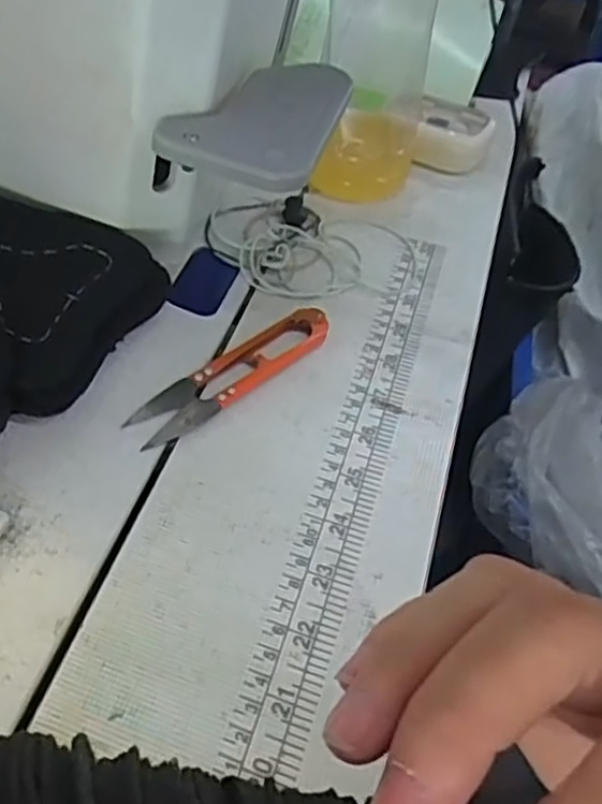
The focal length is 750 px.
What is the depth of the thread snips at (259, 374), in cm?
36.0
